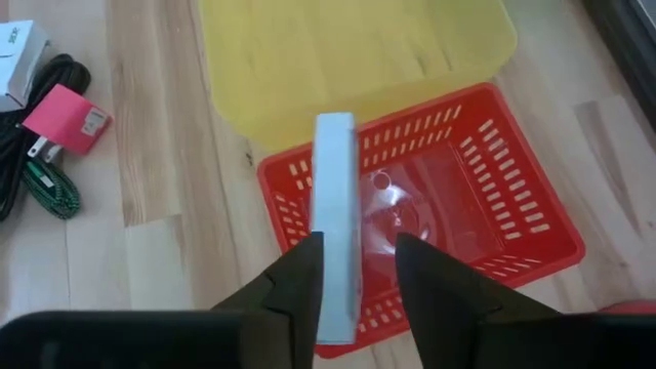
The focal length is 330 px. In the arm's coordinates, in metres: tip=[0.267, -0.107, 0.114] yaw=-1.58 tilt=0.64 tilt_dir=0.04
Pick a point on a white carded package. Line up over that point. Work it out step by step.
White carded package: at (335, 221)
Spot straight below the gripper: (361, 244)
Offset right in the picture: about -0.009 m
Offset up in the picture: about 0.008 m
Picture right, in the arm's axes = (cos(yaw), sin(yaw)) = (cos(-1.58), sin(-1.58)) = (-0.009, -1.000)
Picture up, in the arm's axes = (-sin(yaw), cos(yaw)) = (1.000, -0.009)
Move = offset right * picture right + offset up * picture up = -0.009 * (-0.009, -1.000) + 0.008 * (1.000, -0.009) = (0.008, 0.009) m
New position = tip + move = (0.267, -0.107) + (0.008, 0.009) = (0.275, -0.098) m
Length of the move = sqrt(0.008^2 + 0.009^2) = 0.012 m
Lined up to begin with (within 0.02 m)? 0.012 < 0.02, so yes
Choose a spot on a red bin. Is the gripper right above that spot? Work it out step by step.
Red bin: at (431, 226)
Spot straight below the gripper: (361, 244)
Offset right in the picture: about 0.055 m
Offset up in the picture: about 0.027 m
Picture right, in the arm's axes = (cos(yaw), sin(yaw)) = (cos(-1.58), sin(-1.58)) = (-0.009, -1.000)
Picture up, in the arm's axes = (-sin(yaw), cos(yaw)) = (1.000, -0.009)
Move = offset right * picture right + offset up * picture up = 0.055 * (-0.009, -1.000) + 0.027 * (1.000, -0.009) = (0.027, -0.055) m
New position = tip + move = (0.267, -0.107) + (0.027, -0.055) = (0.294, -0.162) m
Length of the move = sqrt(0.027^2 + (-0.055)^2) = 0.061 m
Lined up (within 0.02 m)? 0.061 >= 0.02, so no
